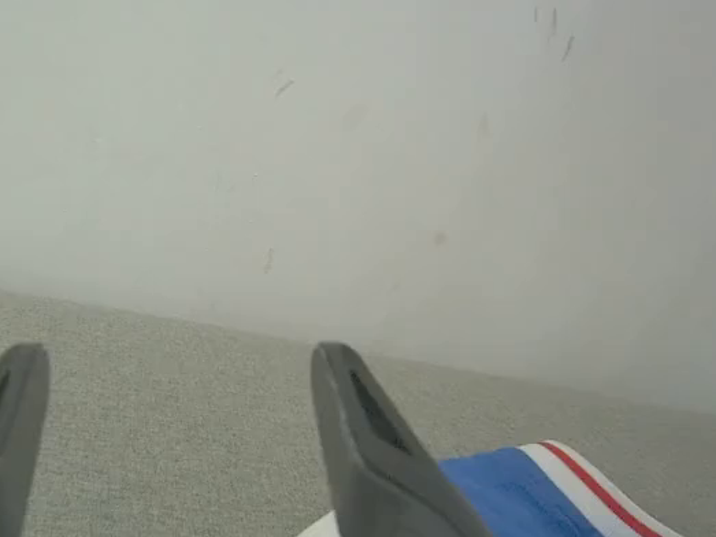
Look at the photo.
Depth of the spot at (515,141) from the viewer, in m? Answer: About 0.522 meters
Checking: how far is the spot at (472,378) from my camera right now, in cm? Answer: About 44.8 centimeters
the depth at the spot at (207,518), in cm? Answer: About 24.1 centimeters
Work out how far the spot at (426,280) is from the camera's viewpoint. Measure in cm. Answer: About 56.3 centimeters
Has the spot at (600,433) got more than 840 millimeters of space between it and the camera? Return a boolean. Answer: False
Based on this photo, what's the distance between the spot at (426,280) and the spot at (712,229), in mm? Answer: About 231 millimeters
